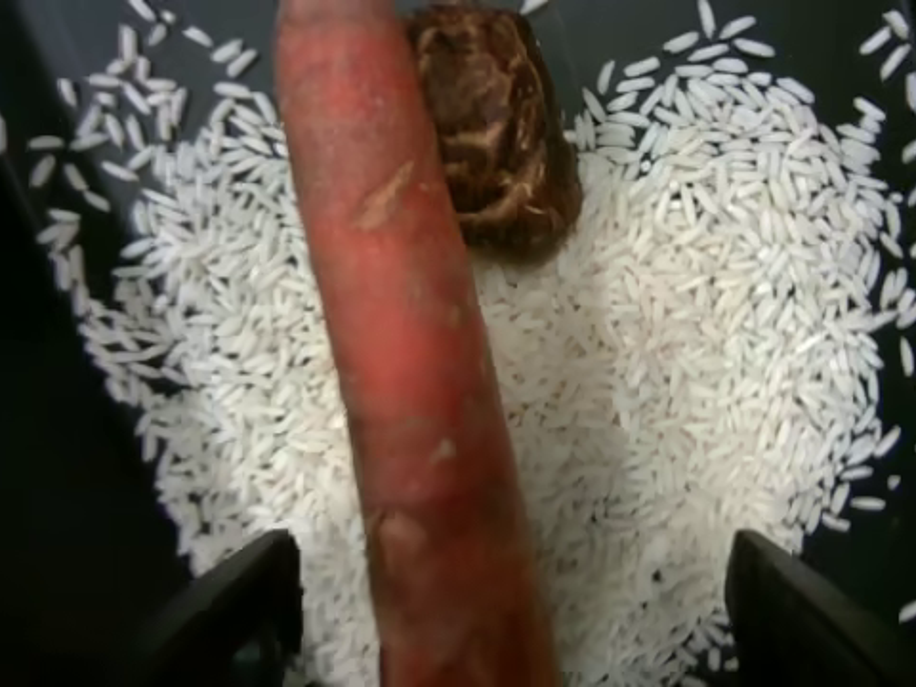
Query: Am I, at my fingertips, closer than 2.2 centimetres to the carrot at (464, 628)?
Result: yep
